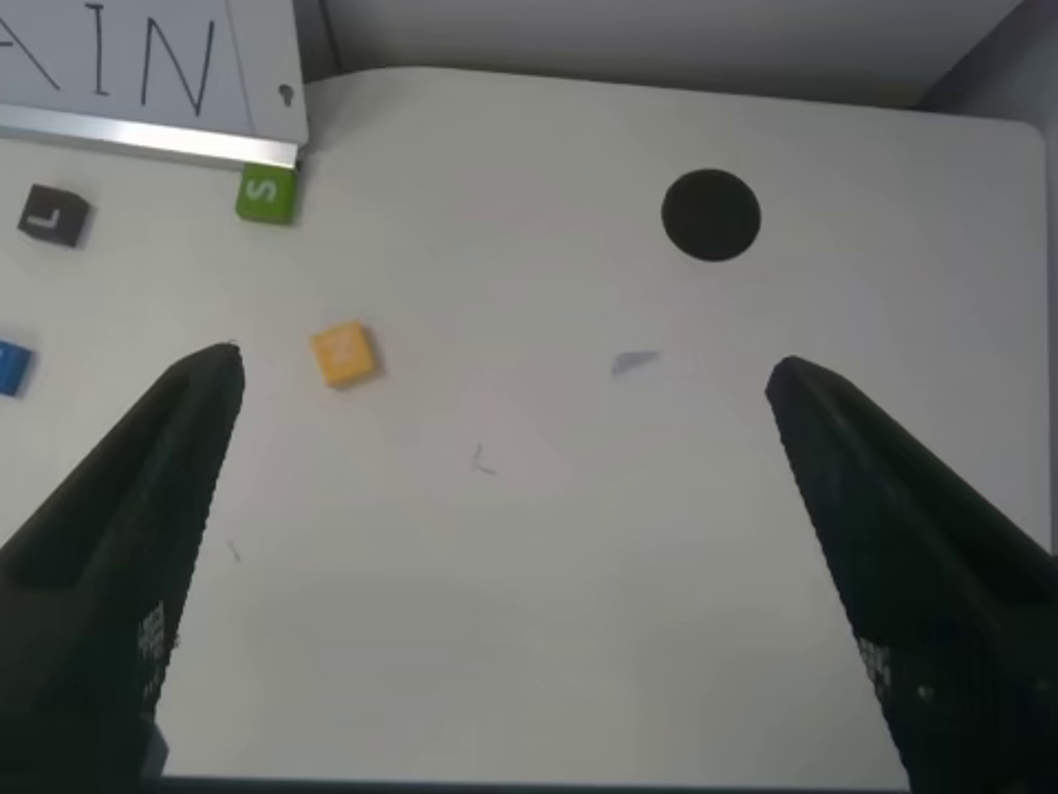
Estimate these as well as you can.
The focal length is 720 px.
would the green block located at <265, 206> be more than 0.08 m across
Return a boolean. false
How far back from the lens is the green block located at <265, 206>, in m? Tell me briefly. Looking through the camera, the green block located at <265, 206> is about 0.421 m away.
